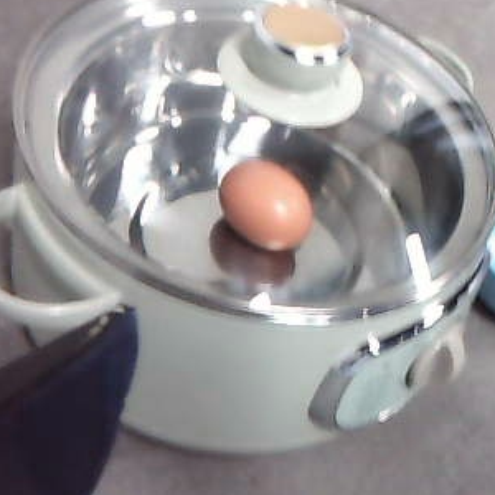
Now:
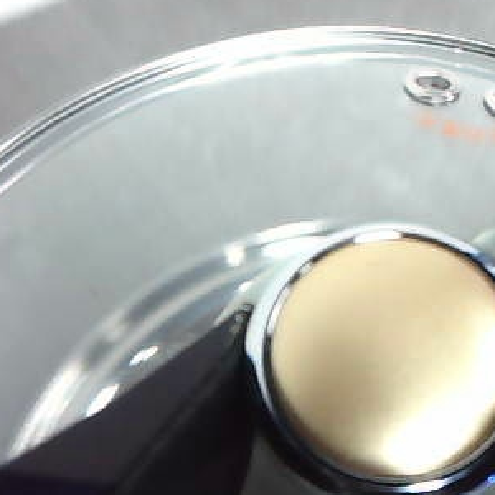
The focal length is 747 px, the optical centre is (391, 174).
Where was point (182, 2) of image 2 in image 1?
out of view
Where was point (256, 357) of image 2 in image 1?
moved
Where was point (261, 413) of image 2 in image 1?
on the gripper
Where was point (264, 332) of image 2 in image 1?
moved
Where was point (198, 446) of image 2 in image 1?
on the gripper
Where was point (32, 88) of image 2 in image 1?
out of view
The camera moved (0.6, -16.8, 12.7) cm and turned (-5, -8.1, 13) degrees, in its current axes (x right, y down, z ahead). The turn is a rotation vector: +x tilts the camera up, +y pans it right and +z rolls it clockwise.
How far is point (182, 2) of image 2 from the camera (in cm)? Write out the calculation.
Same point in image 1: out of view, so can't triangulate
Estimated depth ≈ 66.6 cm
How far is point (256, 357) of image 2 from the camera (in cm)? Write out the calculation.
Same point in image 1: it moved, so can't triangulate
Estimated depth ≈ 11.1 cm
